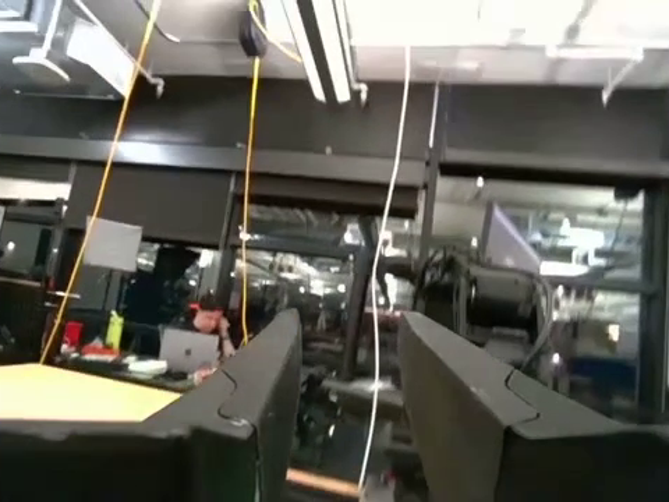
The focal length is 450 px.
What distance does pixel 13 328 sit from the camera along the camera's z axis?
2105 mm

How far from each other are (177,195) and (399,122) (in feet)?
5.59

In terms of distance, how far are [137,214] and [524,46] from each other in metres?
2.86

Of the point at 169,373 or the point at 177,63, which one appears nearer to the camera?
the point at 169,373

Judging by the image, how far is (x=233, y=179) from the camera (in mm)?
3295

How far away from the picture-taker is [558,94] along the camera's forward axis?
10.301 ft

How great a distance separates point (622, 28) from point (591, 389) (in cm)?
214.1

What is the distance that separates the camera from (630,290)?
9.644ft

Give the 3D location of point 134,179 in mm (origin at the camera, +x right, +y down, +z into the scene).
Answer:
(-1528, -547, 3323)

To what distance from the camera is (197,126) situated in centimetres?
340.2

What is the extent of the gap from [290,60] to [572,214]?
2.18m

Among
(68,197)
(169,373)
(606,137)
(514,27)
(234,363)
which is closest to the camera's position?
(234,363)

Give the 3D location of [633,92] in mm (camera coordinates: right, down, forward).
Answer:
(1930, -1025, 3087)

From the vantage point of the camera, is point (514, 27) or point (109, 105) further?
point (109, 105)

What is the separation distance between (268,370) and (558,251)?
3.32 m

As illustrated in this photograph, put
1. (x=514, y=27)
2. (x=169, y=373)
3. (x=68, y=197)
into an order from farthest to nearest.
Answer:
1. (x=68, y=197)
2. (x=514, y=27)
3. (x=169, y=373)

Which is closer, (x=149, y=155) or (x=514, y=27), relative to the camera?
(x=514, y=27)

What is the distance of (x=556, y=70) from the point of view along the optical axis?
3.03 meters

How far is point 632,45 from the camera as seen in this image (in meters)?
2.81

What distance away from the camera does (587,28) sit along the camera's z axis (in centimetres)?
273.4

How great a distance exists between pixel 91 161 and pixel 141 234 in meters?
0.88

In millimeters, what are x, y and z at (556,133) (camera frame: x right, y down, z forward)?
(1443, -768, 3072)

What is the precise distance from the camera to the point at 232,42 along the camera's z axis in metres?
3.12
